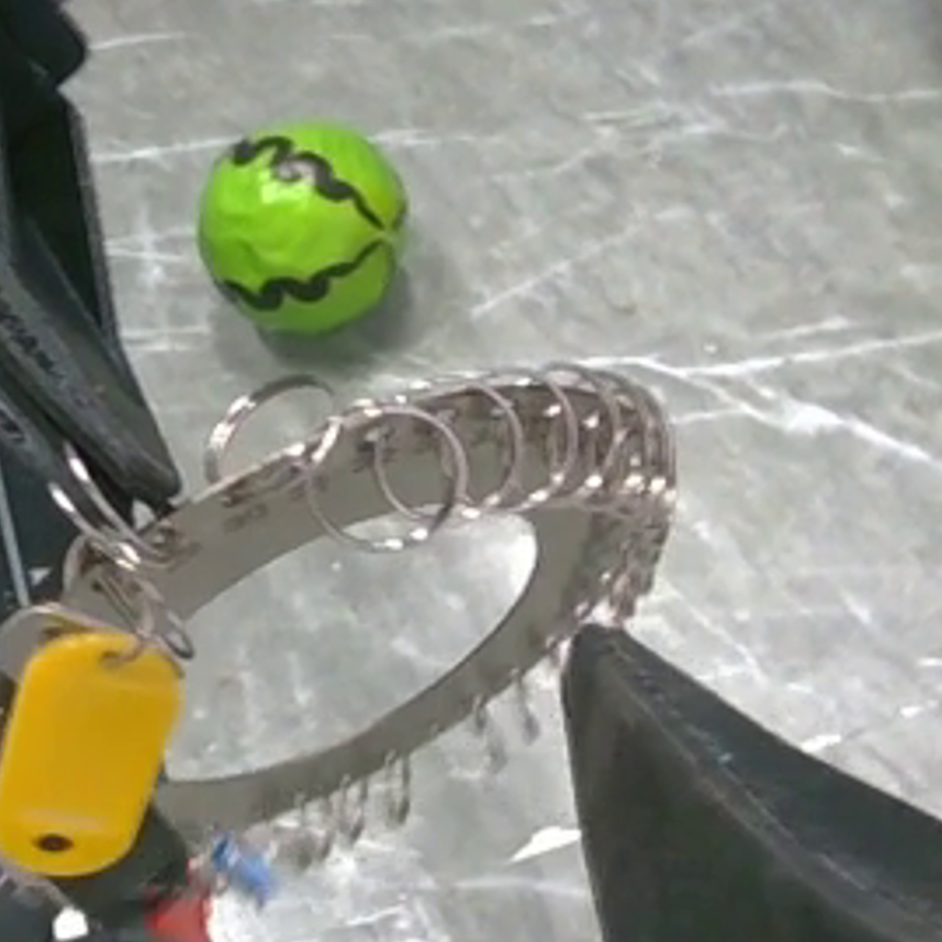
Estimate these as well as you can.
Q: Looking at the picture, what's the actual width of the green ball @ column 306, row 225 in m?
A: 0.078 meters
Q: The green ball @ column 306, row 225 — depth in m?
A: 0.507 meters
